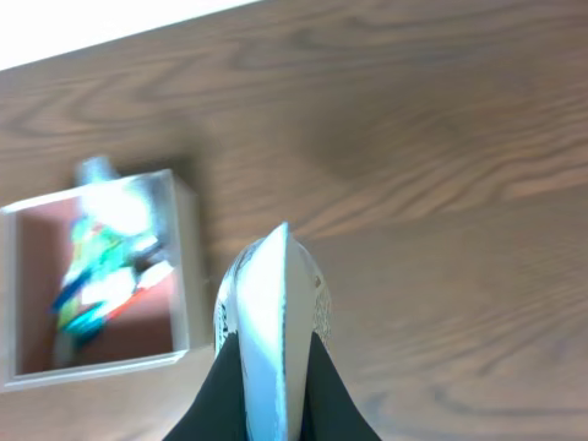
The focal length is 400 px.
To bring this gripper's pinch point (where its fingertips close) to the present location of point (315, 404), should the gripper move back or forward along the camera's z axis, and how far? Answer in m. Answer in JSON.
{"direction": "back", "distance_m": 0.030}

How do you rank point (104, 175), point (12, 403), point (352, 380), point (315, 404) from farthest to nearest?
point (12, 403)
point (352, 380)
point (104, 175)
point (315, 404)

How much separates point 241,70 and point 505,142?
0.340m

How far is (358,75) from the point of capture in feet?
1.676

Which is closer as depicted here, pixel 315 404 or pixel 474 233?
pixel 315 404

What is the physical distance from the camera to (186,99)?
0.530 m

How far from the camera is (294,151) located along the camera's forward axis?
500mm

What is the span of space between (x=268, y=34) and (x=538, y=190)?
15.22 inches

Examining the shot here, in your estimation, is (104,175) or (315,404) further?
(104,175)

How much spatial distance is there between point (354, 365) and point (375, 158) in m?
0.241

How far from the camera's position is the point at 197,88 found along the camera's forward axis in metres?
0.532

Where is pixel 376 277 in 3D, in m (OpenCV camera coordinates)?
(0.093, 0.065, 0.457)

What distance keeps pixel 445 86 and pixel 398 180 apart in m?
0.135

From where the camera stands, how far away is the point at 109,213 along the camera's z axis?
0.339 m

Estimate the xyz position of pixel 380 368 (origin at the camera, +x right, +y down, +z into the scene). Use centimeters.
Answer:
(9.3, 16.0, 43.7)

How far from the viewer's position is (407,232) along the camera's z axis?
0.465 metres

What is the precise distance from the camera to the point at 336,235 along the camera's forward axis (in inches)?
18.58

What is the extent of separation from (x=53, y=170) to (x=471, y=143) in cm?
54.3

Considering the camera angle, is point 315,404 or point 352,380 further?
point 352,380

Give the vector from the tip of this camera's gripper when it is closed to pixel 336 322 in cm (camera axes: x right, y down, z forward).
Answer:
(5.2, 8.1, 35.6)

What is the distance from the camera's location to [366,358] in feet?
1.444

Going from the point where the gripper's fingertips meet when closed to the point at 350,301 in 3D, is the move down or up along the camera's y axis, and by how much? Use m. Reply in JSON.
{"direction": "down", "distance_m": 0.058}

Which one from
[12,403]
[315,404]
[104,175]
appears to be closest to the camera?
[315,404]

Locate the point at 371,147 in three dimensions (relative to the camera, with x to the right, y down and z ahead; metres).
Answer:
(0.094, -0.089, 0.490)

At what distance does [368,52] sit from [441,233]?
25.0cm

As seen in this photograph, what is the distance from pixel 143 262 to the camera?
0.458 m

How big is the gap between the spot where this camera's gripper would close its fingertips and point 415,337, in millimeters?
383
